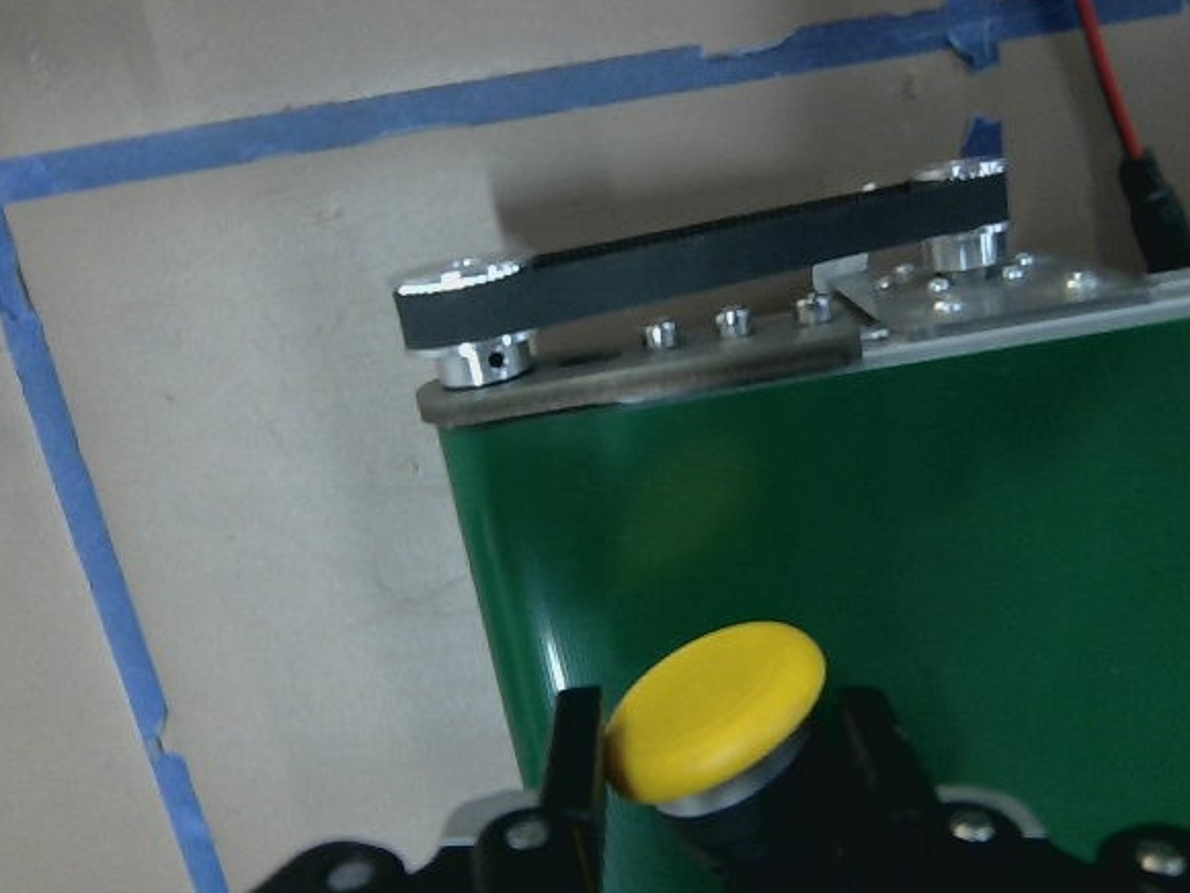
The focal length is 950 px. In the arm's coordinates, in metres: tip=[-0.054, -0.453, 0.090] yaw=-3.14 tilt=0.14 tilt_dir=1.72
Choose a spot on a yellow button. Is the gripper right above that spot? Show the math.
Yellow button: pixel (712, 709)
Going straight down, the gripper lands at: (717, 745)
Gap right in the picture ≈ -0.002 m
Gap up in the picture ≈ 0.017 m
Picture right, in the arm's axes = (cos(yaw), sin(yaw)) = (cos(-3.14), sin(-3.14)) = (-1.000, -0.002)
Picture up, in the arm's axes = (-sin(yaw), cos(yaw)) = (0.002, -1.000)
Move = gap right × picture right + gap up × picture up = -0.002 × (-1.000, -0.002) + 0.017 × (0.002, -1.000) = (0.002, -0.017) m
Goal = tip + move = (-0.054, -0.453) + (0.002, -0.017) = (-0.052, -0.470) m
Length of the move = √(0.002² + (-0.017)²) = 0.017 m
Lined up (within 0.02 m)? 0.017 < 0.02, so yes
